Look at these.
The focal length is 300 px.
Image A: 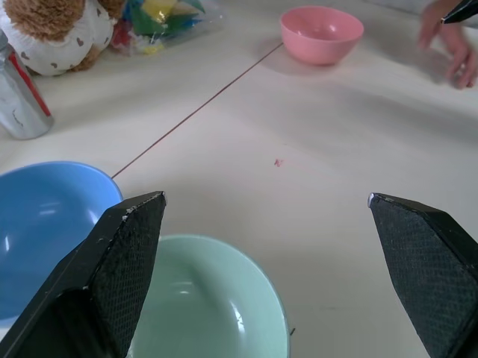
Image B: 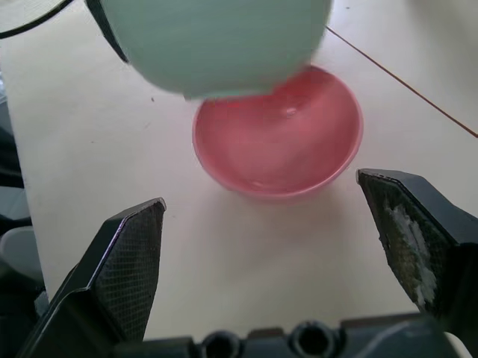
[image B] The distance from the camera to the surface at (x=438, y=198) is 6.9 centimeters.
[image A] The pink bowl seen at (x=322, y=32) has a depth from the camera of 46.5 centimeters.
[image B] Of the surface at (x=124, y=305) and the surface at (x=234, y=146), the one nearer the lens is the surface at (x=124, y=305).
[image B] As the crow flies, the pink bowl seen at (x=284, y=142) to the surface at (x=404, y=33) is 20.2 centimeters.
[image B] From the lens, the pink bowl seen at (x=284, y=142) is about 25.9 centimeters away.
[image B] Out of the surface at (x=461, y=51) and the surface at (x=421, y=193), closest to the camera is the surface at (x=421, y=193).
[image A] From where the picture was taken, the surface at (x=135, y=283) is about 7.4 centimeters away.
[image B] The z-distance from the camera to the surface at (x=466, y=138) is 25.0 centimeters.
